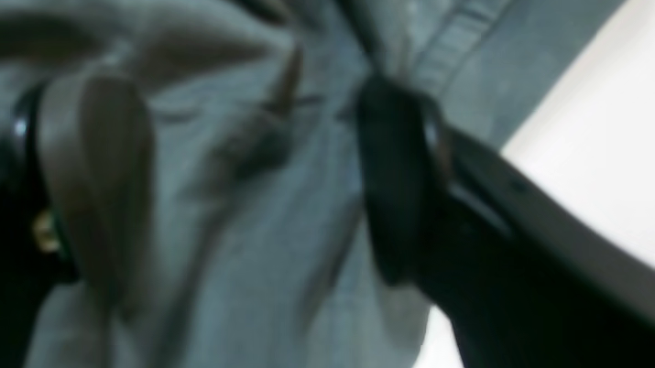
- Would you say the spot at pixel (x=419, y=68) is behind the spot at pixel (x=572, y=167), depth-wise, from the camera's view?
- no
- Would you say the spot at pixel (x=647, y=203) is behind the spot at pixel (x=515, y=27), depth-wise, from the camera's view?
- yes
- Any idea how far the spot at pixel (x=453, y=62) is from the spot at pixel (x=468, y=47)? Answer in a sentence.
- My estimate is 0.5 centimeters.
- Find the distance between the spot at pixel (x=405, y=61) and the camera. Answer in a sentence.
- Its depth is about 11.1 centimeters.
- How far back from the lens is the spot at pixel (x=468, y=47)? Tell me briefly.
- 11.3 centimeters.
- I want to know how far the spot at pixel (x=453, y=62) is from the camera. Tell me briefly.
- Roughly 11.2 centimeters from the viewpoint.
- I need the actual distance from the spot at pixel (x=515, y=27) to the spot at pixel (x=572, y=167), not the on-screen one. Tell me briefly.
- approx 4.4 centimeters
